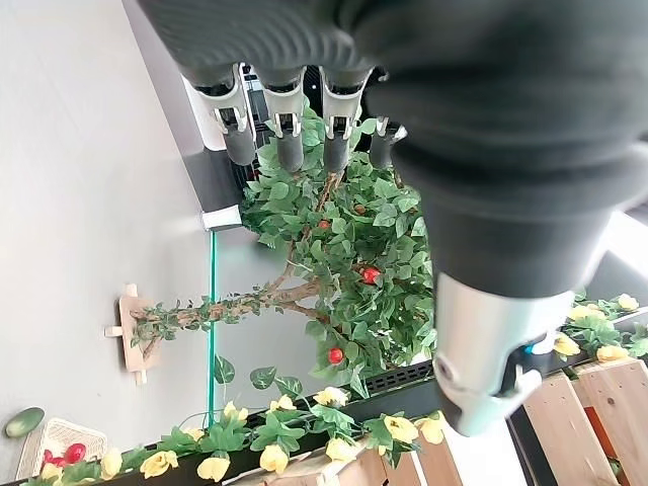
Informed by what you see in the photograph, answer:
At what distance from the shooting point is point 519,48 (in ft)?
0.140

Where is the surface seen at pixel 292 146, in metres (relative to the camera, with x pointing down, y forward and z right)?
(-0.063, 0.175, -0.021)

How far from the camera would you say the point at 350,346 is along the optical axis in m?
0.840

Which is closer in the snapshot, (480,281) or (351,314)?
(480,281)

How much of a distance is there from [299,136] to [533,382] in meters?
0.152

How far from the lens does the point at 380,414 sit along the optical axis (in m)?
0.202

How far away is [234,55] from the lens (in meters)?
0.075

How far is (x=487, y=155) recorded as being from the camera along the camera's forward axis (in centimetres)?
5.2

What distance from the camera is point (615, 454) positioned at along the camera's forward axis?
17.5 cm

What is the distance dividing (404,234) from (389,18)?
2.511 feet

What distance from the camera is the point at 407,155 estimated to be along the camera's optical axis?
0.065m

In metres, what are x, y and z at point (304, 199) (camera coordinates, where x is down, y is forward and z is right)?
(-0.193, 1.019, -0.086)

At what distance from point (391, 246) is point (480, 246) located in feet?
2.519

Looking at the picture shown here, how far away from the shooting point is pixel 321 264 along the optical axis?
0.935 m

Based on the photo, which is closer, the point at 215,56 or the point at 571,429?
the point at 215,56

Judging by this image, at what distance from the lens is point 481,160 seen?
5.3 cm

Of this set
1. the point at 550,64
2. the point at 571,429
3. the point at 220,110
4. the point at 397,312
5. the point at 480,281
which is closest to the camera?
the point at 550,64

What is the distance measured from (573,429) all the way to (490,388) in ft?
0.565

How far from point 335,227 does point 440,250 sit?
32.07 inches

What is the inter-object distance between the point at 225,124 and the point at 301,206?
0.891m

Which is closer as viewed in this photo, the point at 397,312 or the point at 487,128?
the point at 487,128

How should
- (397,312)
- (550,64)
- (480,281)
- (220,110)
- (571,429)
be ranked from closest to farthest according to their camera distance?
(550,64)
(480,281)
(220,110)
(571,429)
(397,312)

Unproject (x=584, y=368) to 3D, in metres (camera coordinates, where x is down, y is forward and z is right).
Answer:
(0.069, 0.203, 0.162)
